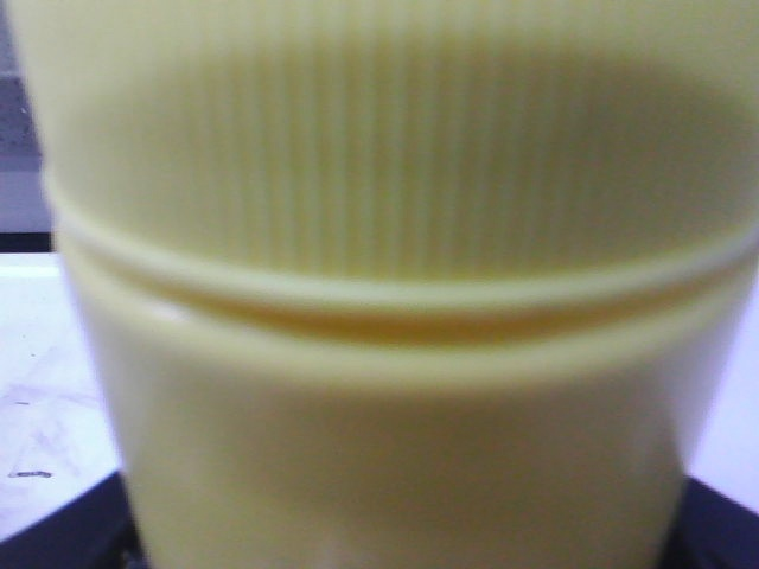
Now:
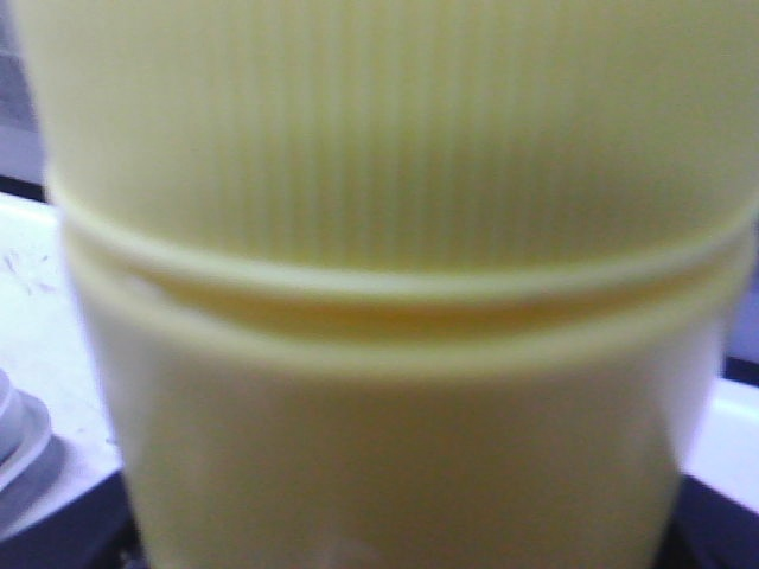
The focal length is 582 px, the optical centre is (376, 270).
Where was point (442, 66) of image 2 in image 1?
out of view
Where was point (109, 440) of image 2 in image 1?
[13, 471]
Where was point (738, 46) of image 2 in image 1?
out of view
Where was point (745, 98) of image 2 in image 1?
out of view
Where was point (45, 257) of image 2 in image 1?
out of view
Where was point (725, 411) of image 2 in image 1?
hidden
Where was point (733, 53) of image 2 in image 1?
out of view
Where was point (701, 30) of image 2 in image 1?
out of view
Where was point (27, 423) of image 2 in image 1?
out of view
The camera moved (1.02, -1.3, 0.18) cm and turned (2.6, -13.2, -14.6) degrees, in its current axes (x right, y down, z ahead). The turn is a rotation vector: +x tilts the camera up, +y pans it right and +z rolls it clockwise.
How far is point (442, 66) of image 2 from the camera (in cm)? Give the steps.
Match in image 1: out of view, so can't triangulate
Depth by eye: about 6.9 cm
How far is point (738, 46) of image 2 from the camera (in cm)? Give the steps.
Match in image 1: out of view, so can't triangulate
Depth by eye: about 8.6 cm
